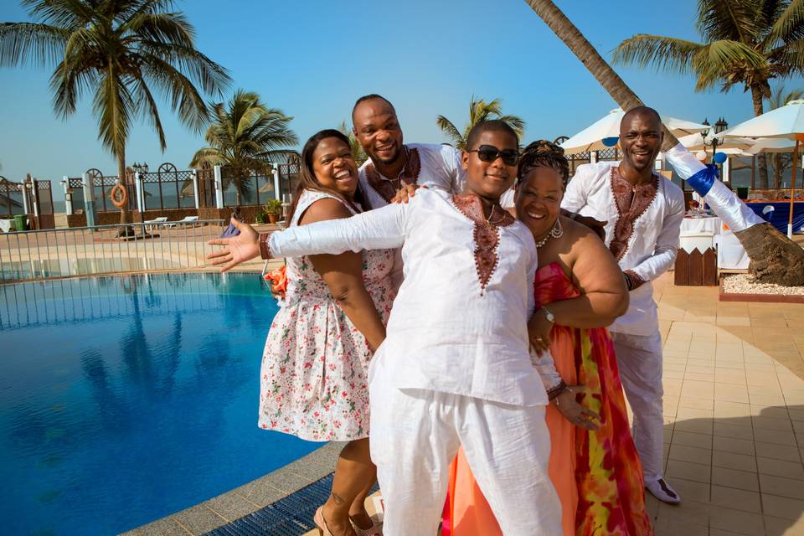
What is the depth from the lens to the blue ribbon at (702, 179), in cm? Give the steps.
Edges: (689, 185), (714, 166)
Physical size across the line of sight ≈ 19.5 cm
Size in the image = √((714 − 689)² + (185 − 166)²) = 31 px
Focal length ≈ 590 px
Depth = focal length × physical size / size in the image = 590 × 19.5 / 31 = 371.1 cm
